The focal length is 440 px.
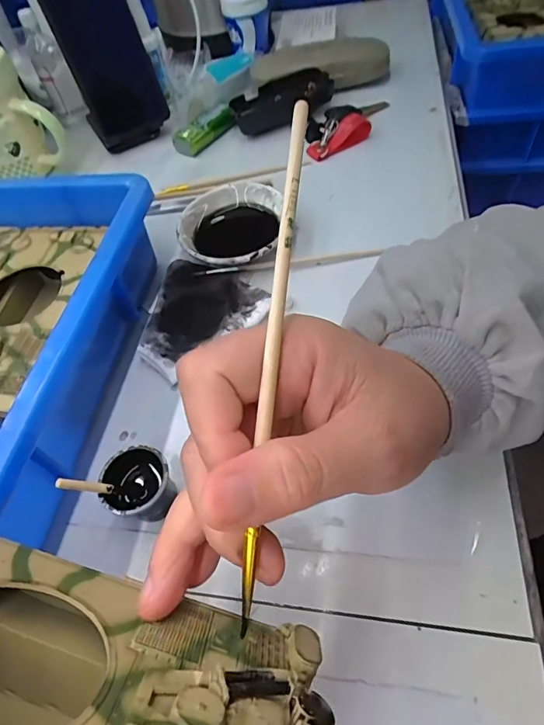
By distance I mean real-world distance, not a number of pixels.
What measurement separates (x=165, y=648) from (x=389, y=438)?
92 millimetres

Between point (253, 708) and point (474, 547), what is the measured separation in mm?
154

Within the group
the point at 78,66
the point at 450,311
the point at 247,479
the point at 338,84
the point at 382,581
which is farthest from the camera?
the point at 338,84

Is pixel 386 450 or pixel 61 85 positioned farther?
pixel 61 85

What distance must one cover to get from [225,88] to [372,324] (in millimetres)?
392

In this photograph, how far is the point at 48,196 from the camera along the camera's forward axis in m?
0.352

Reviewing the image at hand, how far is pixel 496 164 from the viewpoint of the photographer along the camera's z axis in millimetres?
545

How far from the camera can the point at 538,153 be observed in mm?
541

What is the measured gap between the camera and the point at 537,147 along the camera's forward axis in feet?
1.765

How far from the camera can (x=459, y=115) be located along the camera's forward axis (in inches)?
19.82

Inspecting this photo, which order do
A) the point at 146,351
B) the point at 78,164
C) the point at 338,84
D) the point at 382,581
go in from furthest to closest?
1. the point at 338,84
2. the point at 78,164
3. the point at 146,351
4. the point at 382,581

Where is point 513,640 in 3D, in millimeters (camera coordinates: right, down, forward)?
(111, 128, 202)

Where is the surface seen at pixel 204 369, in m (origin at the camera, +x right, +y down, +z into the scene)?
(-0.019, 0.002, 0.124)

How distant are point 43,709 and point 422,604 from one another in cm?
16.5

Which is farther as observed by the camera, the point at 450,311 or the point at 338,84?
the point at 338,84

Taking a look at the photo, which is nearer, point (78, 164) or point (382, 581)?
point (382, 581)

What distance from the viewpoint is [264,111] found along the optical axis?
48.3 cm

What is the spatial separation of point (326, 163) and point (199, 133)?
0.450 feet

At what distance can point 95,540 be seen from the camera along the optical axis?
0.251 meters

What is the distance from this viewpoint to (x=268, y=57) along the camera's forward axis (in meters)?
0.547

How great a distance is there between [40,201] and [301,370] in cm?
32.4

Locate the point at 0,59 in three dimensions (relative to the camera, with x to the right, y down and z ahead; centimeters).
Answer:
(-25.2, -28.1, 40.7)

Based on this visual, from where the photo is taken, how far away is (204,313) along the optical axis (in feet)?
1.062
